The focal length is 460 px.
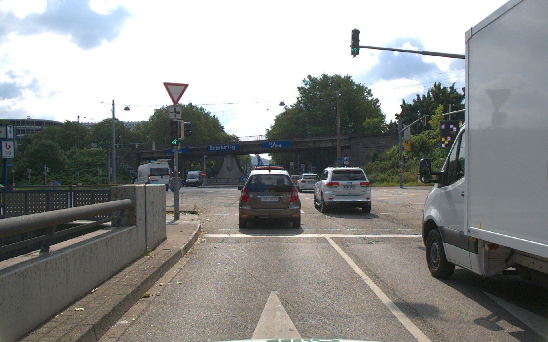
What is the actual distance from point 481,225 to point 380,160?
5109 centimetres

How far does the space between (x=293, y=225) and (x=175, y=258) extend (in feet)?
18.5

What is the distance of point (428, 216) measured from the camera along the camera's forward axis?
7.13 meters

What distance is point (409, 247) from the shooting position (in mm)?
9094

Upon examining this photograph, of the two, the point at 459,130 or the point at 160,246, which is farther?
the point at 160,246

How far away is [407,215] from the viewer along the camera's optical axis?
619 inches

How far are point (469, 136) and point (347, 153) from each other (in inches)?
2328

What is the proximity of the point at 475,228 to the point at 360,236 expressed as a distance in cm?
572

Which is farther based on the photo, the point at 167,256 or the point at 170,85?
the point at 170,85

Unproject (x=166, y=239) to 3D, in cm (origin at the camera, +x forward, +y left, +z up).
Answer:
(877, 213, -130)

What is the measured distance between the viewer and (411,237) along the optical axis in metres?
10.6

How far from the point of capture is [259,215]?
13490 mm

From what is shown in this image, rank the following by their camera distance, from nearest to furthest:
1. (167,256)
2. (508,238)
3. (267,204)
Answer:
(508,238) → (167,256) → (267,204)

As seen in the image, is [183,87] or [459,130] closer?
[459,130]

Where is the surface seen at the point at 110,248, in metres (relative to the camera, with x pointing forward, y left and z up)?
(5.88, 2.14, -0.98)

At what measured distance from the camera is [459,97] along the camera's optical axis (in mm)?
5711

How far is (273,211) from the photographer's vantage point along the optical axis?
1299 cm

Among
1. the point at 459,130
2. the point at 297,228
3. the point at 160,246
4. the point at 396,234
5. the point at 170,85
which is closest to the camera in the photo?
the point at 459,130

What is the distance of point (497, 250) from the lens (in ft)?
19.8

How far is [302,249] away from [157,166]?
113 ft

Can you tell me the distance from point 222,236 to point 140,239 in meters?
3.44

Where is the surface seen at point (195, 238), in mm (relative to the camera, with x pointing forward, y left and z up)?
(9535, 1726, -1388)

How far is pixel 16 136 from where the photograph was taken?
119 ft
